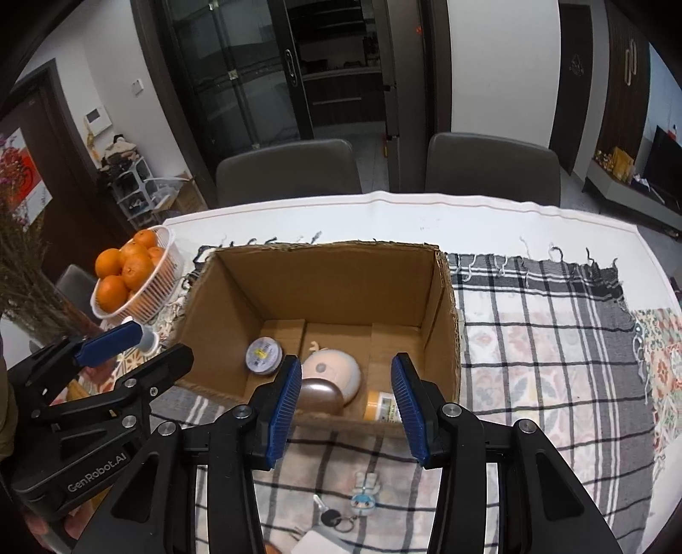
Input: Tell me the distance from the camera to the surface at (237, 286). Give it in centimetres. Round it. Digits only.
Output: 30
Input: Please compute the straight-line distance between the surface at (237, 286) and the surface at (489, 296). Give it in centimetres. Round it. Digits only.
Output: 35
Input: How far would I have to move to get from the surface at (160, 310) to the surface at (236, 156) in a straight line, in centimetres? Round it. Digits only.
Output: 41
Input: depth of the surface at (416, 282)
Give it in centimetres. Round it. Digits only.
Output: 26
